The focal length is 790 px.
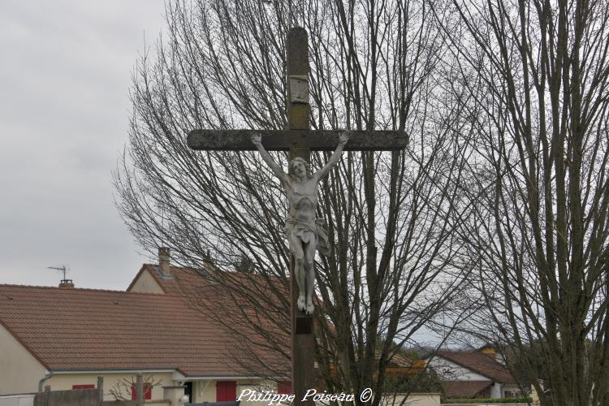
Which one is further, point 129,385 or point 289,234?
point 129,385

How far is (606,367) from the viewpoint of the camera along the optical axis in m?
7.71

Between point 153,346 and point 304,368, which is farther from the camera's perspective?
point 153,346

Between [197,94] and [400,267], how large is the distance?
339cm

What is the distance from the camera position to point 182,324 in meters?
25.2

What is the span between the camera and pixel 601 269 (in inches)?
299

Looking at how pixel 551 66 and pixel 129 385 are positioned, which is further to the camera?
pixel 129 385

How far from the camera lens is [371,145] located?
20.0 feet

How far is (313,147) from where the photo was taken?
5957mm

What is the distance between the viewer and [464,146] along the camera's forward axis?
8.94 meters

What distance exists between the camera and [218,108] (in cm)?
984

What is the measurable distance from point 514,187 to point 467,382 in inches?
1429

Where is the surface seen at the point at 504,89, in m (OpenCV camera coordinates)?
(2.09, -1.18, 8.24)

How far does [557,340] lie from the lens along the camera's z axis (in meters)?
7.85

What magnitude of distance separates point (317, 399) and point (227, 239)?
11.0ft

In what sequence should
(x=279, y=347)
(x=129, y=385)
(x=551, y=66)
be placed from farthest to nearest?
(x=129, y=385)
(x=279, y=347)
(x=551, y=66)

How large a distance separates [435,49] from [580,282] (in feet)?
10.2

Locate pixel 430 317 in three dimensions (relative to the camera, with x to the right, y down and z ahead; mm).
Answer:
(1459, 1318, 9117)

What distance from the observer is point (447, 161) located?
898 cm

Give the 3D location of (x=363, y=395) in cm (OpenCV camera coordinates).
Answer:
(62, 205, 838)

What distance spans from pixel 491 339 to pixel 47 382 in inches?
552

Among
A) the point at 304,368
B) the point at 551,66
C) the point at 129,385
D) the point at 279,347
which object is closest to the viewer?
the point at 304,368

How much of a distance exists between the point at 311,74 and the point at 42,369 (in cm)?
1422
